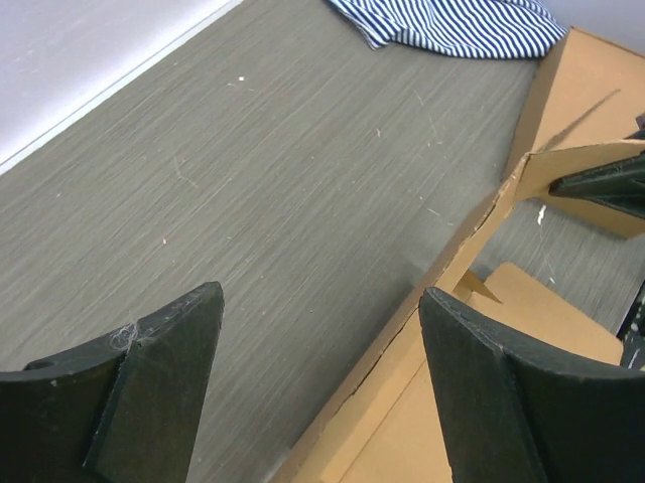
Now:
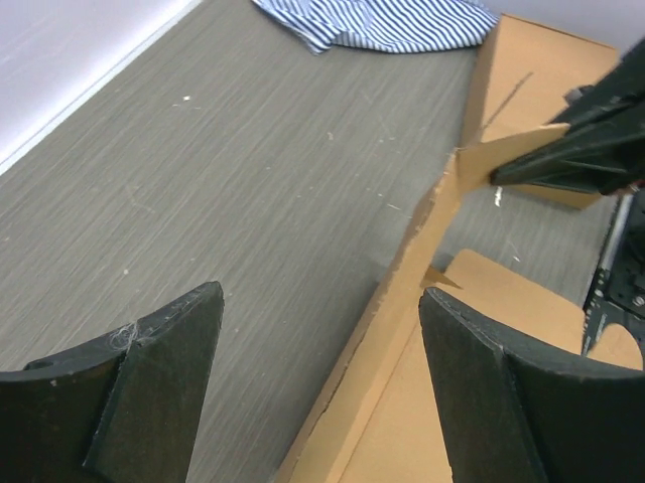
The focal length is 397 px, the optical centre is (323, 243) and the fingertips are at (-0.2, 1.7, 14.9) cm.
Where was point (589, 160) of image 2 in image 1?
out of view
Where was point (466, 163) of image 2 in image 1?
[532, 169]
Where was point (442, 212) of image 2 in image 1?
[495, 218]
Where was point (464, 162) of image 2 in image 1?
[531, 167]
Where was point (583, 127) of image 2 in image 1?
out of view
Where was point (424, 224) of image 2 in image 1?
[481, 226]
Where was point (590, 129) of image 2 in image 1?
out of view
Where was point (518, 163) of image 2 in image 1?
[585, 176]
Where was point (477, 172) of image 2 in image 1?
[539, 180]
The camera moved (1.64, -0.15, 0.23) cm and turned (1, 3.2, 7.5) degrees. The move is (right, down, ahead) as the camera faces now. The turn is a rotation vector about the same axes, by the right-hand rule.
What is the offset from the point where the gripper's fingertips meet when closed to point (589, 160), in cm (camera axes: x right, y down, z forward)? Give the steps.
Same point in image 1: out of view, so can't triangulate
Depth by eye: about 22.7 cm
Right of the camera: about 15.4 cm
Down from the camera: about -4.8 cm
From the fingertips = (right, down, depth) - fingertips = (15.4, -4.8, 22.7) - (-0.2, 1.7, 14.9) = (15.6, -6.5, 7.8) cm
Between the fingers? no
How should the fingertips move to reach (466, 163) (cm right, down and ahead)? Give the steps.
Same point in image 1: (532, 169)
Lens distortion: small
Corrected for the turn = (532, 169) rotated by (-1, -3.2, -7.5) degrees = (493, 154)
Shift in x = 493 - 466 = 27 px
Pixels from centre = 493 - 323 = 170 px
Depth = (focal length * move right - pixels from centre * move ahead) / shift = (397 * 1.64 - 170 * 0.23) / 27 = (651.08 - 39.1) / 27 = 611.98 / 27 = 22.7 cm
Right of the camera = (x - centre x) * depth / focal length = (466 - 323) * 22.7 / 397 = 8.2 cm
Down from the camera = (y - centre y) * depth / focal length = (163 - 243) * 22.7 / 397 = -4.6 cm
From the fingertips = (right, down, depth) - fingertips = (8.2, -4.6, 22.7) - (-0.2, 1.7, 14.9) = (8.4, -6.3, 7.8) cm
Between the fingers? no
